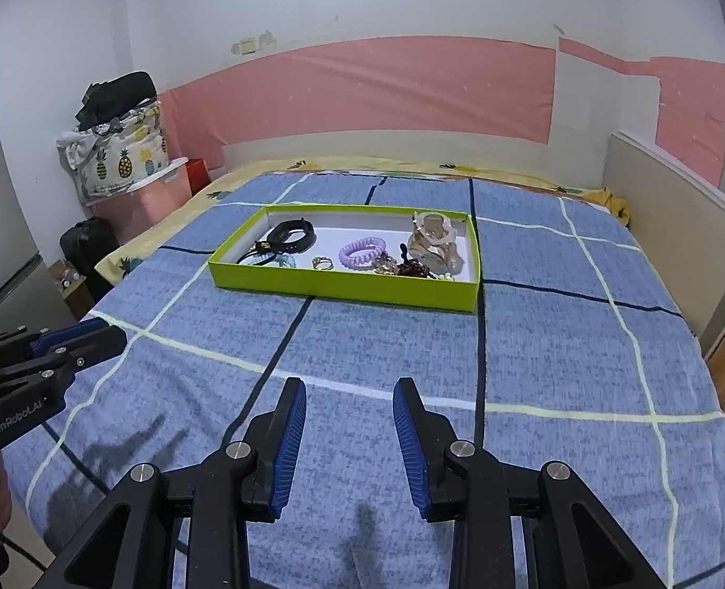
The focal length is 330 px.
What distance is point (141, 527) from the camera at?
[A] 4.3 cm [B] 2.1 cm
A
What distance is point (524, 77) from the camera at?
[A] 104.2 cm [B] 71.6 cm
A
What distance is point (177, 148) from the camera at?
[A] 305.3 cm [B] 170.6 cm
B
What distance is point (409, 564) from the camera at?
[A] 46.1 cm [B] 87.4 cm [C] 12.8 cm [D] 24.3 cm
C
